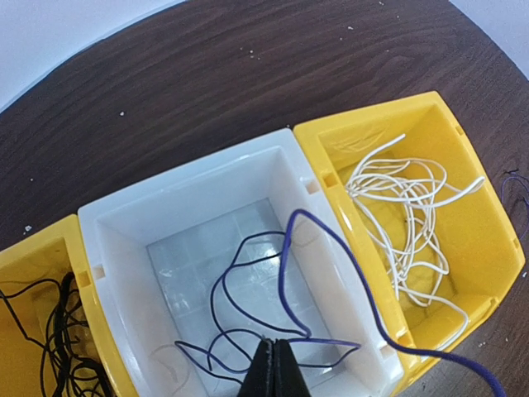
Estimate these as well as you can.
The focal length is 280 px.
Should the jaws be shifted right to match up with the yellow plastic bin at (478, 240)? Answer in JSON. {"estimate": true}
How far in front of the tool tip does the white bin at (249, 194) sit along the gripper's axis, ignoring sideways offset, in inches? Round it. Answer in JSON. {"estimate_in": 4}
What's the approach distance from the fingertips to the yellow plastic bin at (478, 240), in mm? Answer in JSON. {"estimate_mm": 80}
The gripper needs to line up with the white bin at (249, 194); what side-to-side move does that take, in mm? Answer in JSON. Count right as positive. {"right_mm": -17}
